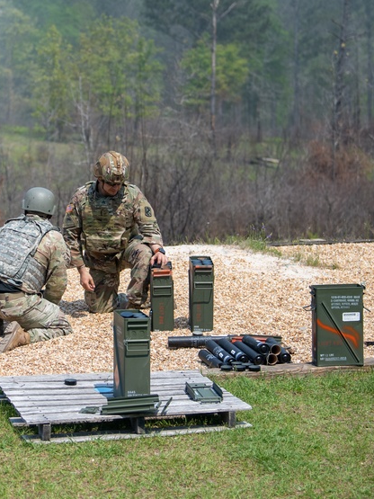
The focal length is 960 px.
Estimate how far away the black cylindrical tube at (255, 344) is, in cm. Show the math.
Edge pixels: (242, 338), (269, 351)
Actual span ≈ 27.2 cm
Span in the image = √((269 - 242)² + (351 - 338)²) = 30 px
Depth = focal length × actual span / span in the image = 960 × 27.2 / 30 = 870.4 cm
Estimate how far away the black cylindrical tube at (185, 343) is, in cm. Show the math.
Edge pixels: (167, 340), (208, 339)
Actual span ≈ 38.5 cm
Span in the image = √((208 - 167)² + (340 - 339)²) = 41 px
Depth = focal length × actual span / span in the image = 960 × 38.5 / 41 = 901.5 cm
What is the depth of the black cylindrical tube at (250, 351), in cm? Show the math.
Edge pixels: (232, 342), (265, 363)
Actual span ≈ 33.8 cm
Span in the image = √((265 - 232)² + (363 - 342)²) = 39 px
Depth = focal length × actual span / span in the image = 960 × 33.8 / 39 = 832.0 cm
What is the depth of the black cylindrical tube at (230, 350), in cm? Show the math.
Edge pixels: (220, 338), (246, 362)
Actual span ≈ 31.4 cm
Span in the image = √((246 - 220)² + (362 - 338)²) = 35 px
Depth = focal length × actual span / span in the image = 960 × 31.4 / 35 = 861.3 cm
